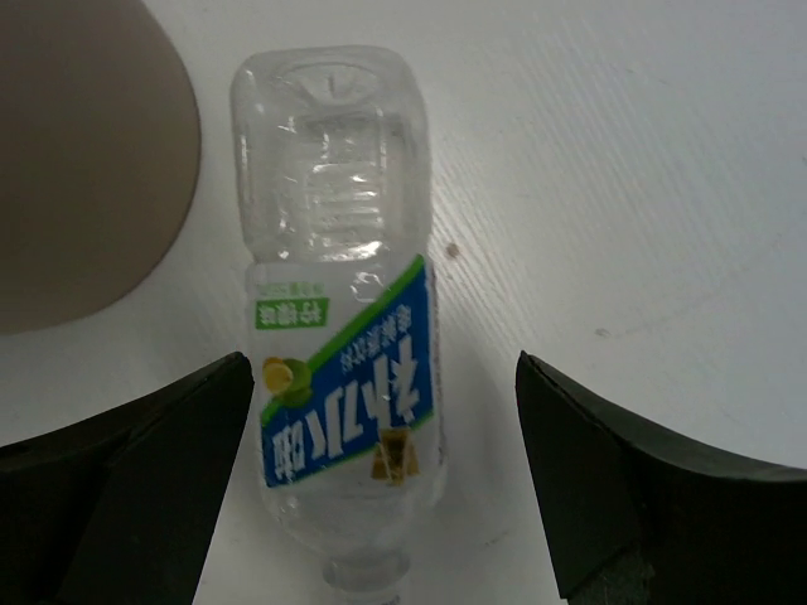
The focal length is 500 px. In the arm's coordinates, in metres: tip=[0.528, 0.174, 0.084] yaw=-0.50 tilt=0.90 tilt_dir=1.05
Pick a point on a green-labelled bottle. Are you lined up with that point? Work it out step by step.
Green-labelled bottle: pixel (338, 315)
Where the gripper would land if lowered straight down: (383, 364)
Offset right in the image ≈ -0.013 m
Offset up in the image ≈ 0.014 m
Image right, in the arm's axes = (cos(yaw), sin(yaw)) = (cos(-0.50), sin(-0.50)) = (0.878, -0.479)
Image up, in the arm's axes = (-sin(yaw), cos(yaw)) = (0.479, 0.878)
Move = offset right * image right + offset up * image up = -0.013 * (0.878, -0.479) + 0.014 * (0.479, 0.878) = (-0.005, 0.019) m
Goal = tip + move = (0.528, 0.174) + (-0.005, 0.019) = (0.523, 0.193) m
Length of the move = sqrt((-0.005)^2 + 0.019^2) = 0.01965 m
Lined up (within 0.02 m)? 0.01965 < 0.02, so yes
